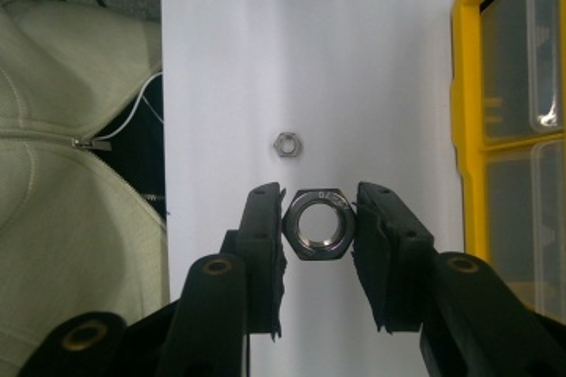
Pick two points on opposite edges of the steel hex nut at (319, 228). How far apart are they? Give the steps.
Actual size ~ 1.9 cm
Edge pixels: (319, 189), (319, 259)
Apparent size = 259 - 189 = 70 px
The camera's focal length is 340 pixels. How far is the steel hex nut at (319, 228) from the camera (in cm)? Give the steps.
Depth = focal length * actual size / apparent size = 340 * 1.9 / 70 = 9.2 cm
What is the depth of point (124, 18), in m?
0.371
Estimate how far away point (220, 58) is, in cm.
29.3
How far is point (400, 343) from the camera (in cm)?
30.2
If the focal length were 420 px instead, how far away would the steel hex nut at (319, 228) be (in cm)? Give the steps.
Depth = focal length * actual size / apparent size = 420 * 1.9 / 70 = 11.4 cm
